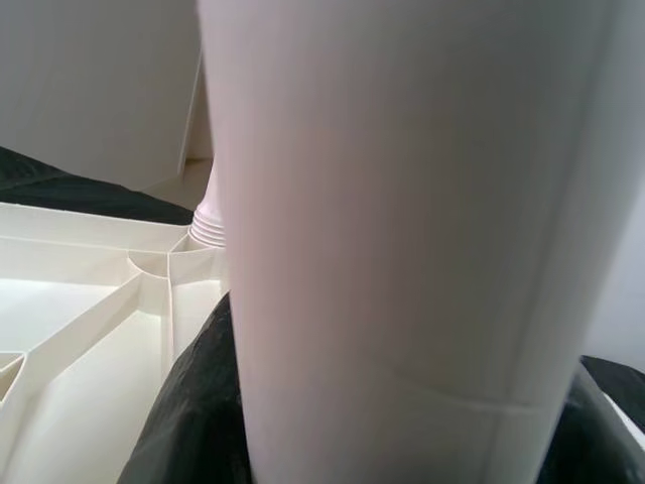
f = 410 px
farther from camera: the point at <447, 171> than the point at <32, 362>? Format: JSON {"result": false}
farther from camera: the point at <561, 118> than the point at <191, 352>? Format: JSON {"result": false}
How far from the camera would you say the point at <457, 254> is? (in inches) Roughly is fine. Format: JSON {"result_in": 2}
